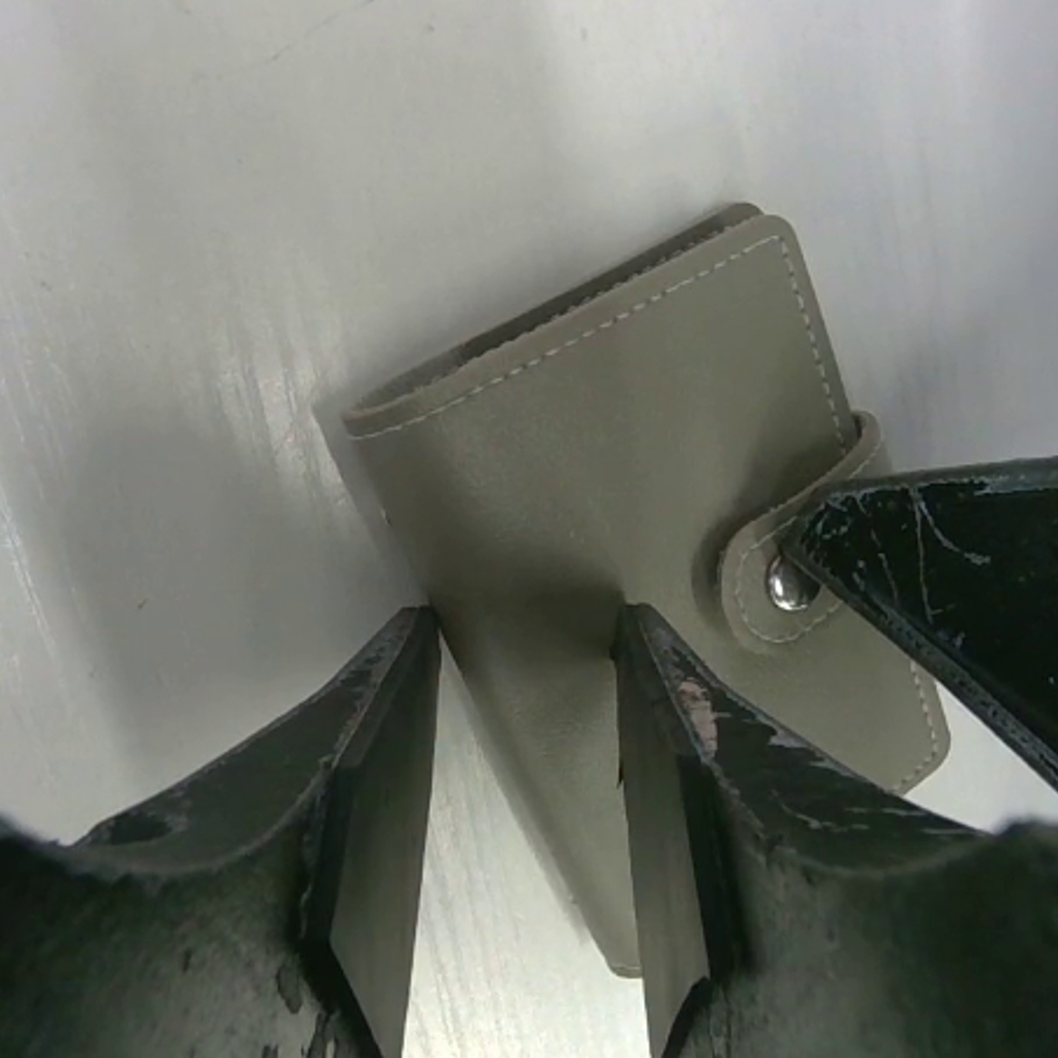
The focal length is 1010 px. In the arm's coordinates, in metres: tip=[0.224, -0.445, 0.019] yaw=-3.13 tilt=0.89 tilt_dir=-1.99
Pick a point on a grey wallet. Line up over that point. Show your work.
Grey wallet: at (594, 456)
Where the gripper would land: (525, 626)
Offset right in the picture ≈ 0.008 m
Offset up in the picture ≈ 0.026 m
Picture right, in the arm's axes = (cos(yaw), sin(yaw)) = (cos(-3.13), sin(-3.13)) = (-1.000, -0.012)
Picture up, in the arm's axes = (-sin(yaw), cos(yaw)) = (0.012, -1.000)
Move = offset right × picture right + offset up × picture up = 0.008 × (-1.000, -0.012) + 0.026 × (0.012, -1.000) = (-0.008, -0.026) m
Target = tip + move = (0.224, -0.445) + (-0.008, -0.026) = (0.216, -0.471) m
Length of the move = √((-0.008)² + (-0.026)²) = 0.027 m
Already lined up (within 0.02 m)? 0.027 ≥ 0.02, so no
